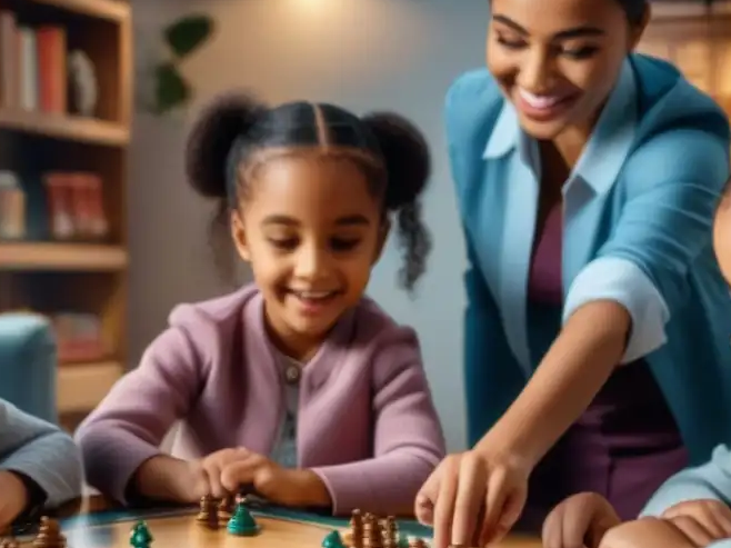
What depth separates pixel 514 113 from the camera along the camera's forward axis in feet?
5.18

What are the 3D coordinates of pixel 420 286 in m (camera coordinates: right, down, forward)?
(0.18, 0.04, 4.63)

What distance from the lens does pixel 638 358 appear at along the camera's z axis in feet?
4.77

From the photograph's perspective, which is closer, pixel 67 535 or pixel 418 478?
pixel 67 535

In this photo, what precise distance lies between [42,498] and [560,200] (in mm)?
661

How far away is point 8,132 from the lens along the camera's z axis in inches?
170

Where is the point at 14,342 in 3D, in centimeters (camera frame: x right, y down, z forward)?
(-41, 8, 163)

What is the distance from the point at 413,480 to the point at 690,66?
3301 millimetres

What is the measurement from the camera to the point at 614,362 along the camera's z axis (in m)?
1.25

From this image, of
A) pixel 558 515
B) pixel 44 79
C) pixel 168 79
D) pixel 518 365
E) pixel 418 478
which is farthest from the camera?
pixel 168 79

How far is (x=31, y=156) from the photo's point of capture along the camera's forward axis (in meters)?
4.55

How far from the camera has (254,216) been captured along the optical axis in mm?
1485

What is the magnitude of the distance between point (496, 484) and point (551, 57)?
531mm

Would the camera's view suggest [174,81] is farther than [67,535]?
Yes

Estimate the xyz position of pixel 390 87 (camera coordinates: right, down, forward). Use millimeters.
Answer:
(86, -645, 4874)

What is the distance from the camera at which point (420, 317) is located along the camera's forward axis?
471cm

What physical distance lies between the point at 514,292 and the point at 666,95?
273mm

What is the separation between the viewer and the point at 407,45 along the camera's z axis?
192 inches

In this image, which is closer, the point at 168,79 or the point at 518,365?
the point at 518,365

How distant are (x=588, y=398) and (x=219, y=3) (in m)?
4.21

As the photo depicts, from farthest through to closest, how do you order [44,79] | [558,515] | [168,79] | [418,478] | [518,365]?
1. [168,79]
2. [44,79]
3. [518,365]
4. [418,478]
5. [558,515]

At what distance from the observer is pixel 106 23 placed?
4.65 meters

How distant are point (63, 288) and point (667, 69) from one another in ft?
11.4
